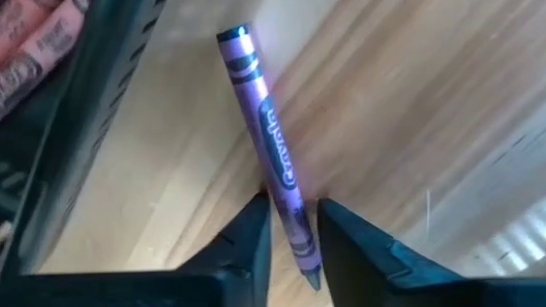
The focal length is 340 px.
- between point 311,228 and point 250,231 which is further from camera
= point 311,228
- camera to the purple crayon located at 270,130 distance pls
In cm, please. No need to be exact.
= 10
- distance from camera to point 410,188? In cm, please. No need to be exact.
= 10
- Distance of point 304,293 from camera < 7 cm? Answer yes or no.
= No.
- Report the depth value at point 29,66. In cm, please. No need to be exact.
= 9
